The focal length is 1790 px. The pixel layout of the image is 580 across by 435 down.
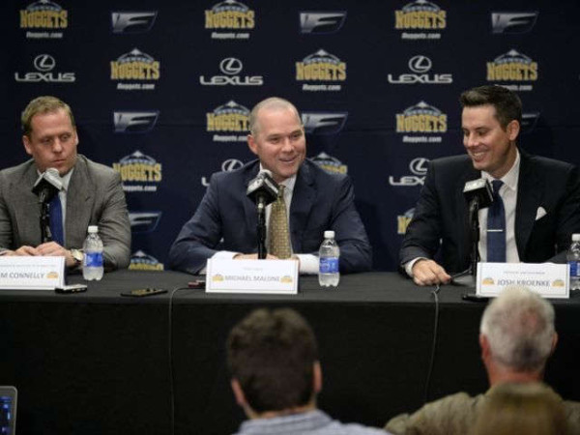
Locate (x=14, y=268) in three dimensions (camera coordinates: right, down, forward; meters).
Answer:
(-1.06, 0.20, 6.91)

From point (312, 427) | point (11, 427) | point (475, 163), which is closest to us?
point (312, 427)

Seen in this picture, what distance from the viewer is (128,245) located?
886cm

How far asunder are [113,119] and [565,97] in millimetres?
2787

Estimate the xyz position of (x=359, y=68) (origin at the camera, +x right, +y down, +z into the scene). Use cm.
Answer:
(42, -91, 1095)

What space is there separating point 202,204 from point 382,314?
2587 millimetres

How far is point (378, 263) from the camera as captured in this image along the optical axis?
11203 mm

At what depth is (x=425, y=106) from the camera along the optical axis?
10.9 metres

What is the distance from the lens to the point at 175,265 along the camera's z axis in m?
8.24

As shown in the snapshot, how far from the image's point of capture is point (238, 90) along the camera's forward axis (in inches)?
436

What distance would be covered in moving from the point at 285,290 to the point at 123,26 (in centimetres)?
483

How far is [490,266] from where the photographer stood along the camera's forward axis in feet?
21.7

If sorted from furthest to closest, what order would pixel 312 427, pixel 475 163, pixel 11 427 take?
pixel 475 163 → pixel 11 427 → pixel 312 427

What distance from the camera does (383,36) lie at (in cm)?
1091

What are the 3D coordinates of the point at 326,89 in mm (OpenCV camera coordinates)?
(222, -784, 10977)

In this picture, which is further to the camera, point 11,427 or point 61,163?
point 61,163

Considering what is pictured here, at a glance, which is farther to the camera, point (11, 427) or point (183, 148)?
point (183, 148)

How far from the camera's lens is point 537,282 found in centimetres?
658

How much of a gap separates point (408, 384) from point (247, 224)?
2.40 metres

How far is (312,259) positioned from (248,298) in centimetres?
137

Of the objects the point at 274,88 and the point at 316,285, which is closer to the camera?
the point at 316,285

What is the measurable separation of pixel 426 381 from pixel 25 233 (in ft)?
9.90

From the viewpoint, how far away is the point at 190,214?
1130cm
